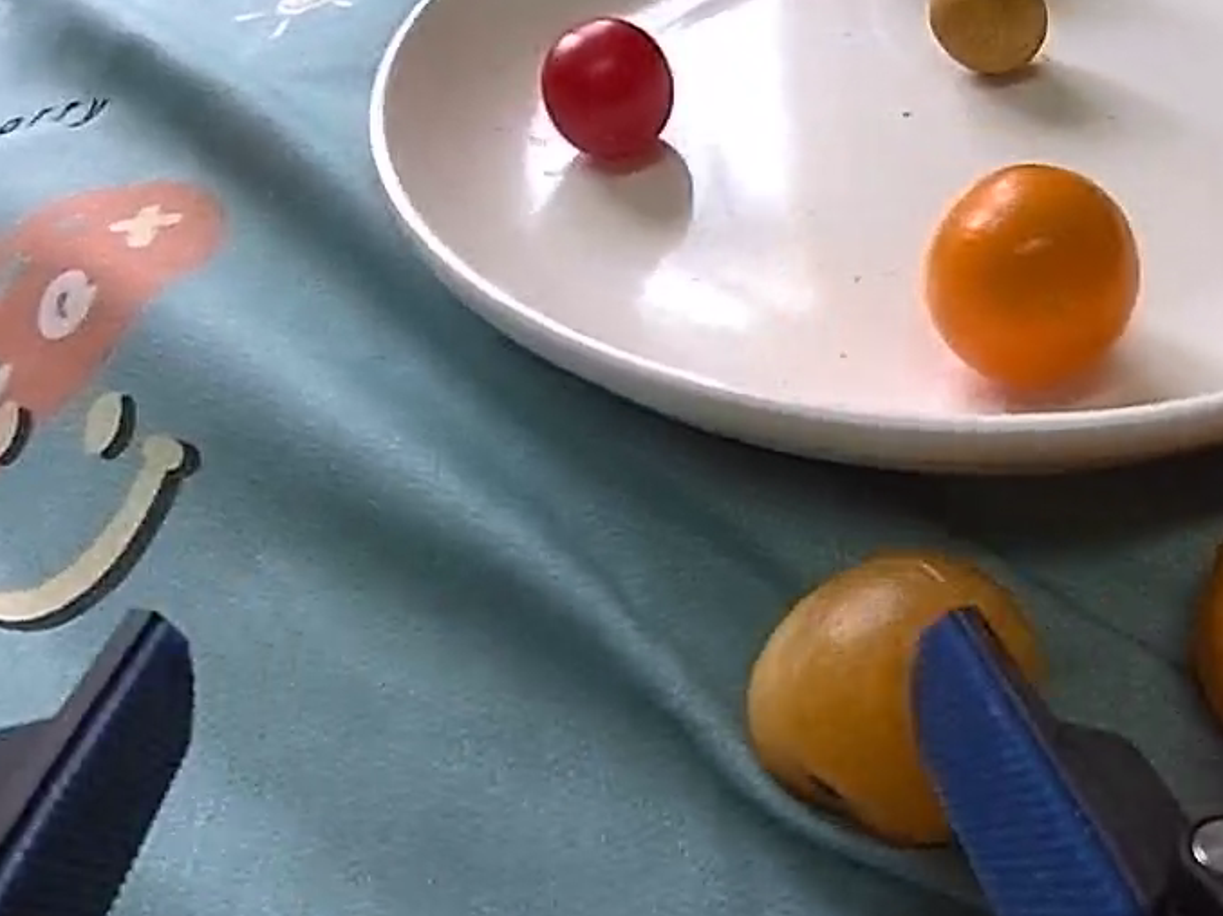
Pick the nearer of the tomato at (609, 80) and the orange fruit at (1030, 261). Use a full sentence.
Of the two, the tomato at (609, 80) and the orange fruit at (1030, 261), the one nearest the camera is the orange fruit.
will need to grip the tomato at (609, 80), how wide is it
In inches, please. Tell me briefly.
The tomato at (609, 80) is approximately 1.1in in width.
